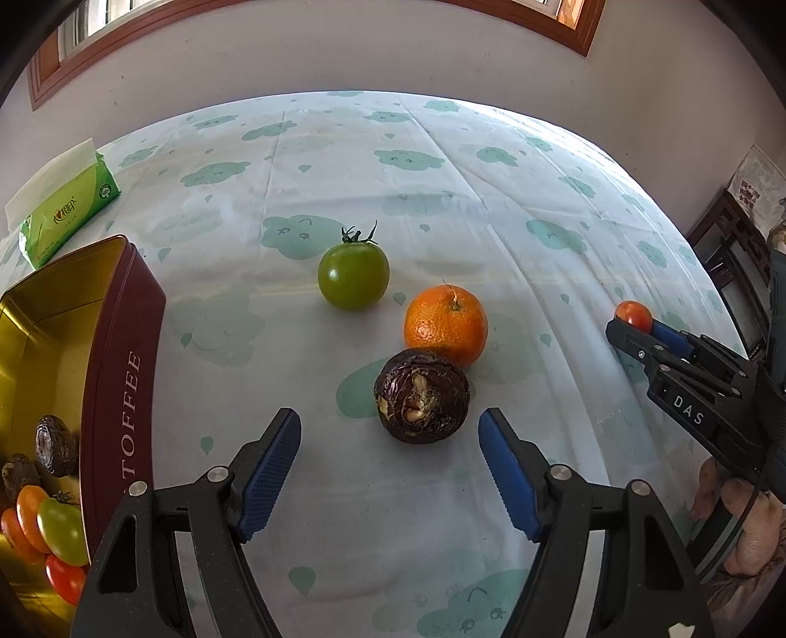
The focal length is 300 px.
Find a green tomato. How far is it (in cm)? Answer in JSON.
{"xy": [353, 273], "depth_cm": 13.8}
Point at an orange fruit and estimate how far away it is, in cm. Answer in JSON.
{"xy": [446, 322], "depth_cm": 13.0}
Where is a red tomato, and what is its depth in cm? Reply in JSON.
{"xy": [634, 313], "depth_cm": 16.0}
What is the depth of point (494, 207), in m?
0.23
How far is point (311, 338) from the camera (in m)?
0.15
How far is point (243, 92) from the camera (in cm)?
45.9
